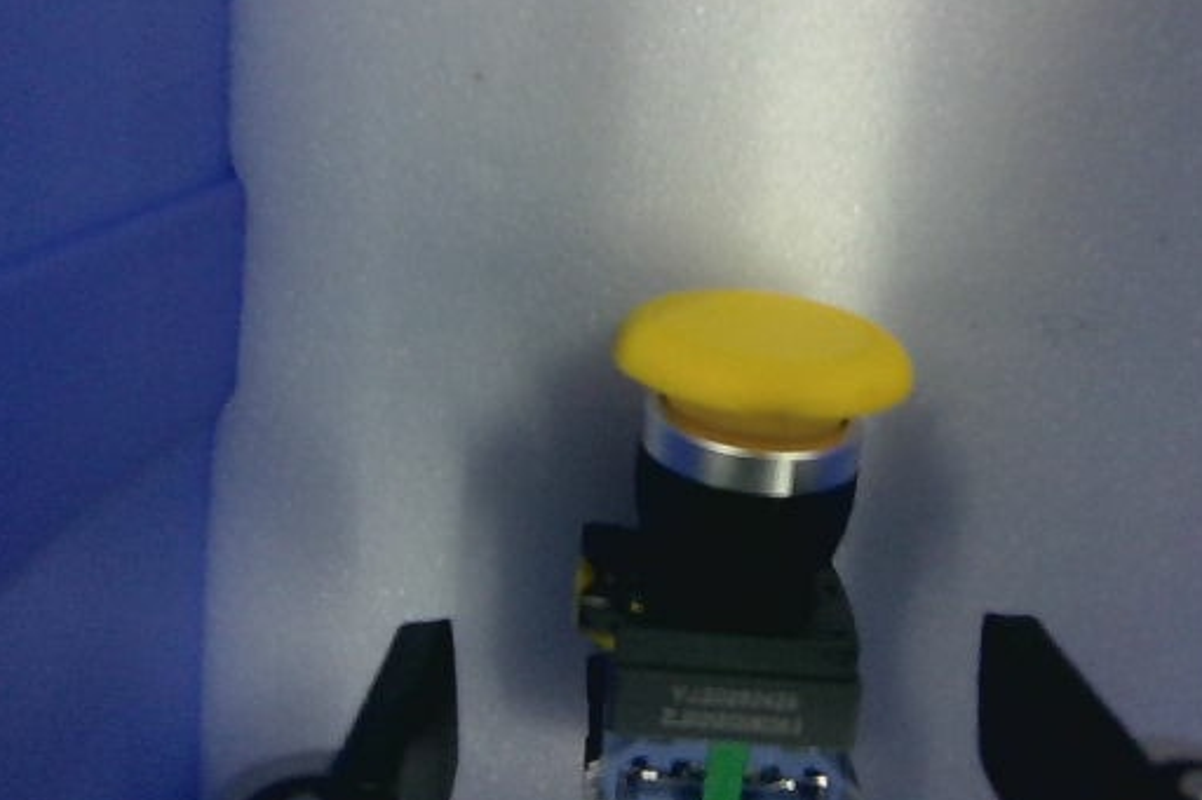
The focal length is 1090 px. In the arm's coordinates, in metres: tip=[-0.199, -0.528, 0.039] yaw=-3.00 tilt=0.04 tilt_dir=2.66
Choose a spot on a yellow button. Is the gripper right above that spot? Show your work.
Yellow button: pixel (752, 367)
Where the gripper would land: (714, 664)
Gap right in the picture ≈ 0.004 m
Gap up in the picture ≈ 0.047 m
Picture right, in the arm's axes = (cos(yaw), sin(yaw)) = (cos(-3.00), sin(-3.00)) = (-0.990, -0.141)
Picture up, in the arm's axes = (-sin(yaw), cos(yaw)) = (0.141, -0.990)
Move = gap right × picture right + gap up × picture up = 0.004 × (-0.990, -0.141) + 0.047 × (0.141, -0.990) = (0.003, -0.047) m
New position = tip + move = (-0.199, -0.528) + (0.003, -0.047) = (-0.196, -0.575) m
Length of the move = √(0.003² + (-0.047)²) = 0.047 m
Lined up (within 0.02 m)? 0.047 ≥ 0.02, so no
